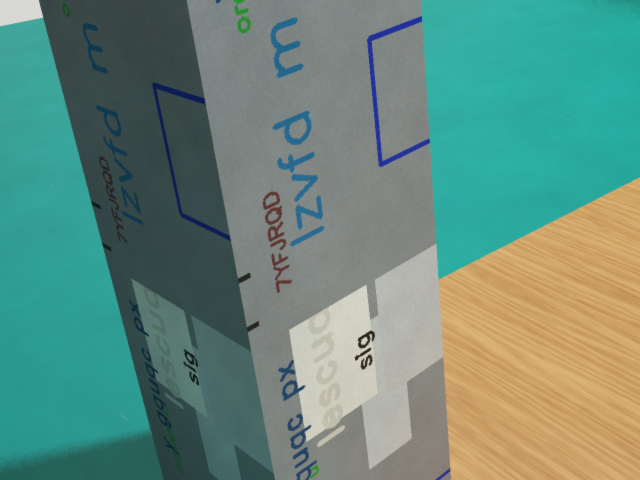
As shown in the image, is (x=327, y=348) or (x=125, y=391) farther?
(x=125, y=391)

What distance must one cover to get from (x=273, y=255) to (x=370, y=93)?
48mm

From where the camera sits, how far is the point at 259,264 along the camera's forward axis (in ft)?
0.739

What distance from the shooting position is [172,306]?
0.847 ft

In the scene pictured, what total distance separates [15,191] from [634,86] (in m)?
0.413

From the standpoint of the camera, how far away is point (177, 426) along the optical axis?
29.3 cm

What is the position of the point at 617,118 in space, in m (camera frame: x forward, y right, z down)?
(0.573, 0.186, -0.076)

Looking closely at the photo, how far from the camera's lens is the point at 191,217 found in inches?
8.96

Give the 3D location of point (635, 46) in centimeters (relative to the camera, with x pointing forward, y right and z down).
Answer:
(68.9, 23.7, -14.5)

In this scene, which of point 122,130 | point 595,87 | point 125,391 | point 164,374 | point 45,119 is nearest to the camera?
point 122,130

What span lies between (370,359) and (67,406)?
166 millimetres

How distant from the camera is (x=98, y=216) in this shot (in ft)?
0.896

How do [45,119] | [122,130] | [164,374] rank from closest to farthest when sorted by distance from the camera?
1. [122,130]
2. [164,374]
3. [45,119]

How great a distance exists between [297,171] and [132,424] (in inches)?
6.99

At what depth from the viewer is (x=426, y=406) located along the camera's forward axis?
0.956 ft

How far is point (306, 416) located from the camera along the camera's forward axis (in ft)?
0.833

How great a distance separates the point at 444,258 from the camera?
1.466 feet

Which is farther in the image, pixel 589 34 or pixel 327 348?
pixel 589 34

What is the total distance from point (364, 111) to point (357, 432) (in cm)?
9.7

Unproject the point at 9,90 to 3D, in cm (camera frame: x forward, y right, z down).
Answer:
(77.5, -26.2, -12.6)

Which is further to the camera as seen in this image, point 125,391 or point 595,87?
point 595,87

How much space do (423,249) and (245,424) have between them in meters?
0.071

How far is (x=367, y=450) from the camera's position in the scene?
0.909 feet
